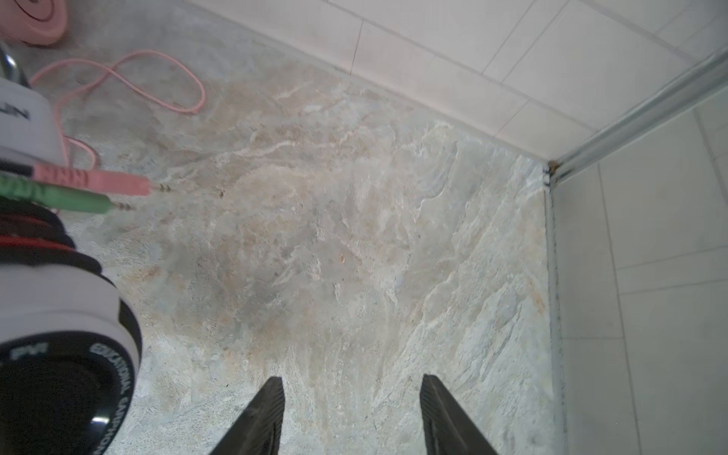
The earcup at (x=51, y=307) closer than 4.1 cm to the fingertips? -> no
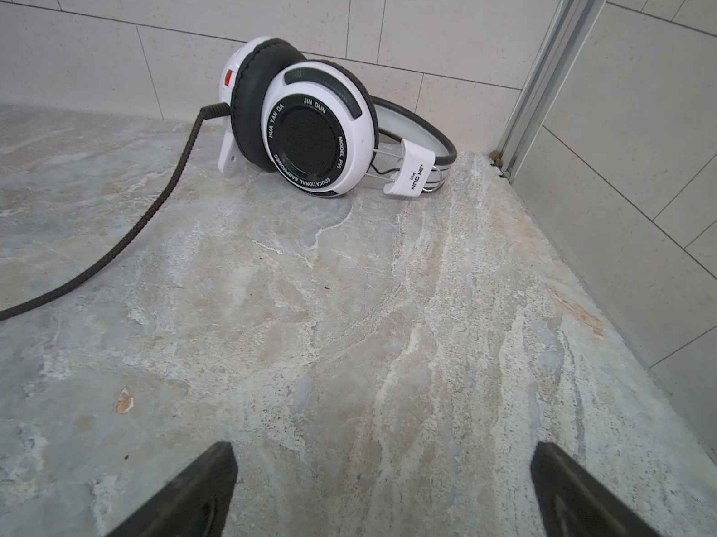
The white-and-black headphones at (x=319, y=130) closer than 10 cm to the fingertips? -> no
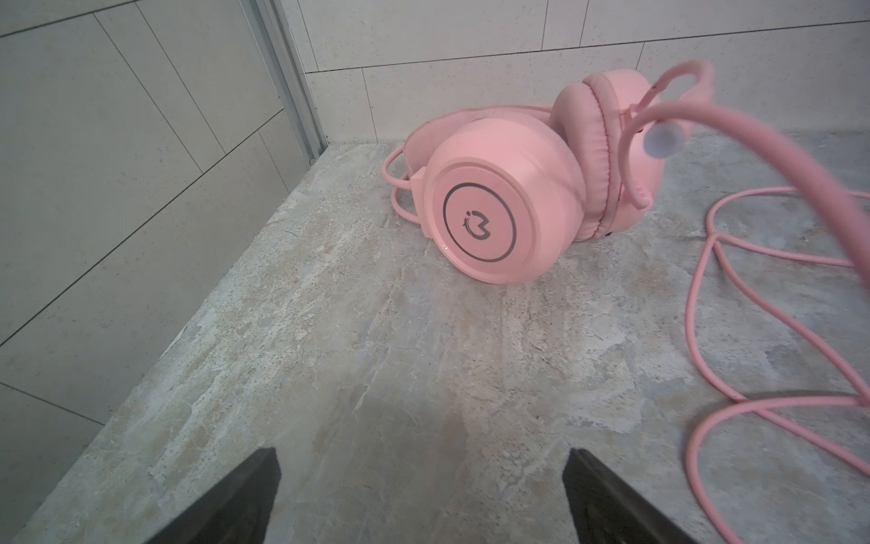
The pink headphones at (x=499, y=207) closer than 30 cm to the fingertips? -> yes
